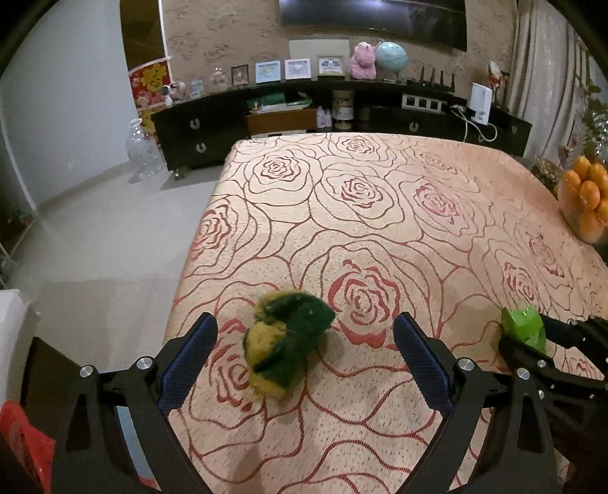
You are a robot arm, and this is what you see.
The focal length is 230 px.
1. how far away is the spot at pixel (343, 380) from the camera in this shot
Estimated at 12.6 centimetres.
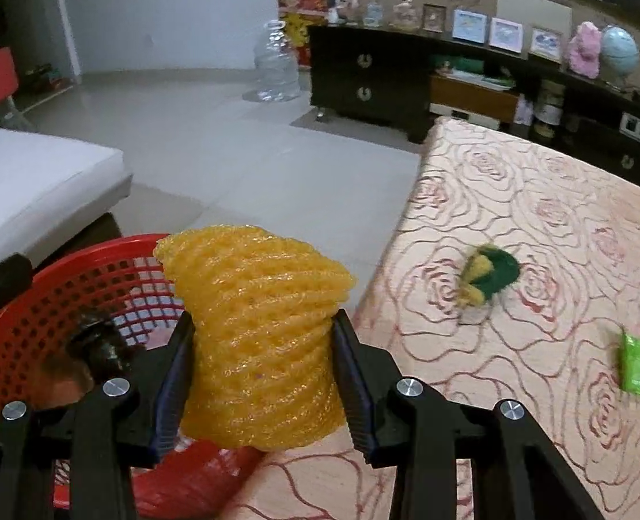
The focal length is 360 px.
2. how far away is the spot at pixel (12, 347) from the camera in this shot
Estimated at 18.2 centimetres.
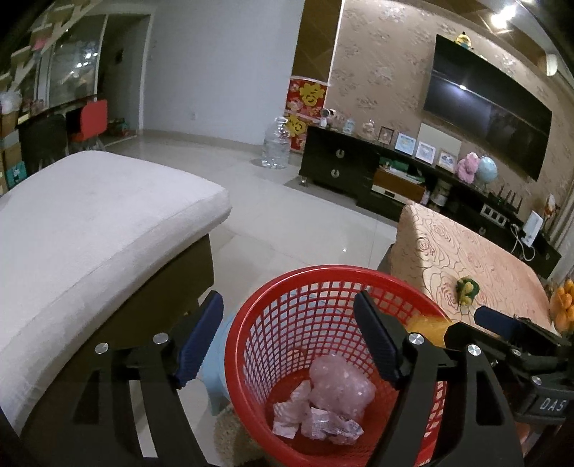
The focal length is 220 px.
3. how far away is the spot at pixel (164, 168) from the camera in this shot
Estimated at 43.9 centimetres.
